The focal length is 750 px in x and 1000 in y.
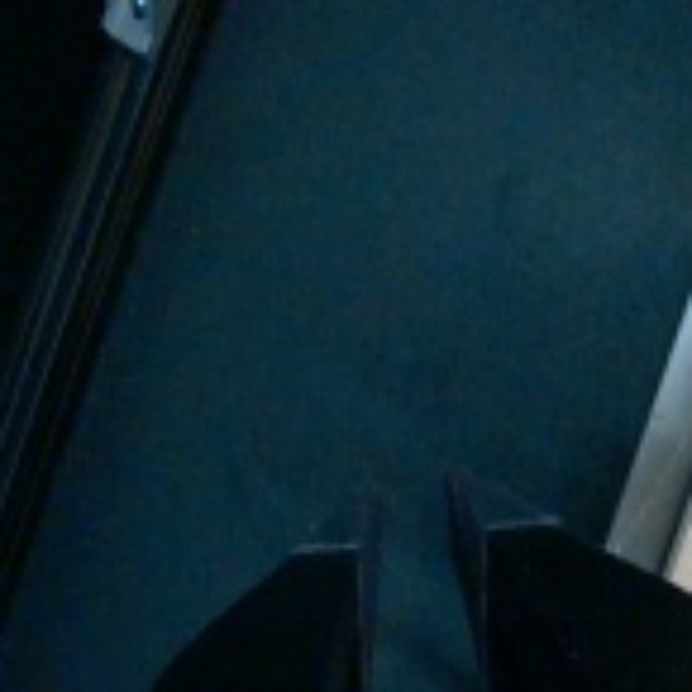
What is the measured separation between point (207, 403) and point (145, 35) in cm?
10.2

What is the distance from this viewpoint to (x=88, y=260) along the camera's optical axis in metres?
0.29

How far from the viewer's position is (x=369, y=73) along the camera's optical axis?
27.7cm

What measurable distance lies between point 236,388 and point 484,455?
0.09 m

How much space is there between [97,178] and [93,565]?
110 mm

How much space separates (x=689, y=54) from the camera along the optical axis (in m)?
0.25

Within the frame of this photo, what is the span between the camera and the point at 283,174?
0.28 m

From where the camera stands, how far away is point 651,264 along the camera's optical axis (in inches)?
9.68

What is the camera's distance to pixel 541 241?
0.841ft

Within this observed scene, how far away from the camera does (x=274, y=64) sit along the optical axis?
0.941 feet

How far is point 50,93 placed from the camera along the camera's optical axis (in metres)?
0.27

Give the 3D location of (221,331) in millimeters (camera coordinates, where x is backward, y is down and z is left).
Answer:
(-285, -4, 46)

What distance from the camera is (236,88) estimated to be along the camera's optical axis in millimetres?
290

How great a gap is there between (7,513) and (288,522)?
111mm

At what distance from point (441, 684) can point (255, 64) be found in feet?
0.60

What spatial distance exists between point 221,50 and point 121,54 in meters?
0.04

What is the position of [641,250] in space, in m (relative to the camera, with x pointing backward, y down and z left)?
(-0.247, -0.024, -0.100)

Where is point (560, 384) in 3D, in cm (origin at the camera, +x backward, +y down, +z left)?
(-25.1, 1.0, -7.3)
